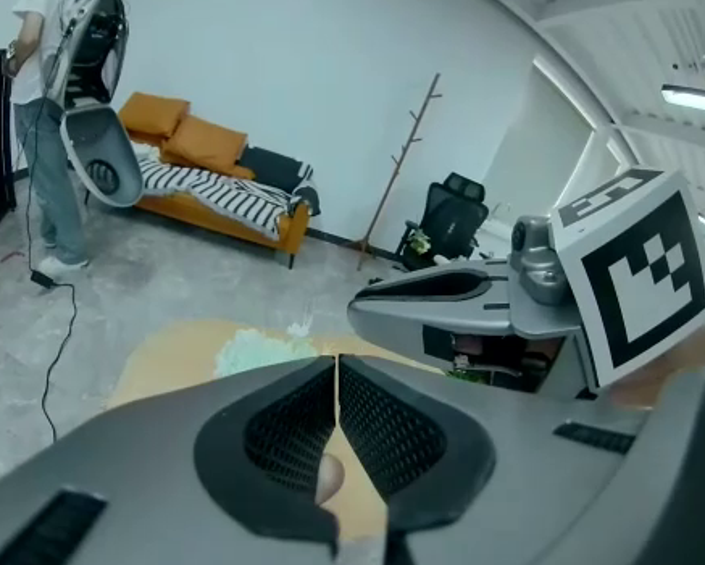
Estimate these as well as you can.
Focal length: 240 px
Out of the spot at [144, 267] and the spot at [179, 228], which one is the farther away?
the spot at [179, 228]
Give the 3D distance separating the spot at [179, 228] and the spot at [129, 233]. No need to be exact. Say it as you would aloud.
thirty-five centimetres
Camera-to-spot at [270, 210] range? No need to be exact. Say it as you would aloud.
one hundred forty-five centimetres
Is the camera more than 60 centimetres away from the spot at [258, 291]? Write 1 for yes and 0 for no.
1
Tell me which of the spot at [417, 68] and the spot at [129, 233] sits nearer to the lens.
the spot at [129, 233]
At what distance from the camera does the spot at [425, 223] appear? No need to be exact. Say it as you would aloud.
one hundred seventy-eight centimetres
